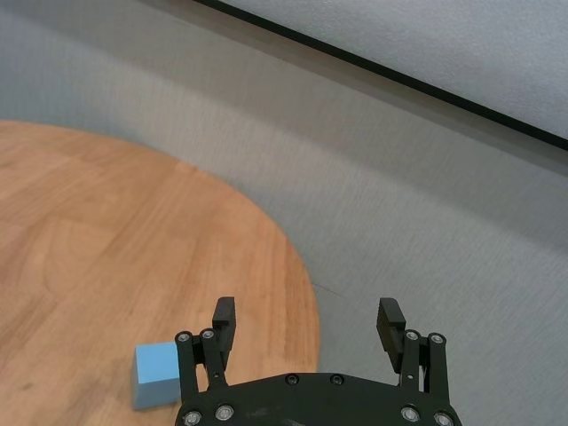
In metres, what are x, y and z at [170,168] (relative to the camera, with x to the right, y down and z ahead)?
(-0.181, -0.075, 0.560)

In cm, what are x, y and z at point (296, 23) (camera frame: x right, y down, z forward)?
(1.7, -24.9, 45.2)

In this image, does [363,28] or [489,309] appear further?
[489,309]

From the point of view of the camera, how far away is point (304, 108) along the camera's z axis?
1.679 ft

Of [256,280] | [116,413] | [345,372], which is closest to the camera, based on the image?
[116,413]

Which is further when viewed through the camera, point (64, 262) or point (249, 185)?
point (249, 185)

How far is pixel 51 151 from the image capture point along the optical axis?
48.3 centimetres

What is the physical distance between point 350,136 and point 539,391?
54.2 cm

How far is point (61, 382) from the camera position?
0.779 ft

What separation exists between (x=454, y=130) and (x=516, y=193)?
0.409ft

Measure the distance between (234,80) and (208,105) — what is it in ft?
0.197

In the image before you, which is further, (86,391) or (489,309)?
(489,309)

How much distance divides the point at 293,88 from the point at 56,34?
0.407 m

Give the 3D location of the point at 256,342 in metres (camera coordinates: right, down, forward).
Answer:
(-0.025, 0.117, 0.322)

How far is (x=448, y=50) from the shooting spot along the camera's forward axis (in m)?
0.417

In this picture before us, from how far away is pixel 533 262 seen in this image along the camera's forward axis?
20.04 inches

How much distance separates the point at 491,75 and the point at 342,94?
0.183 metres

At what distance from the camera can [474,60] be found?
0.414m

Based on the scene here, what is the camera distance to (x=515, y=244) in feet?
1.661

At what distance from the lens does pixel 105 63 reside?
566 millimetres

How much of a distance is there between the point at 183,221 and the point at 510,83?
0.432m

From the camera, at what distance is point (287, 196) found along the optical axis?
574mm

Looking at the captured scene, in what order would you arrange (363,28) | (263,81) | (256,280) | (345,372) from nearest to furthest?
(256,280) < (363,28) < (263,81) < (345,372)
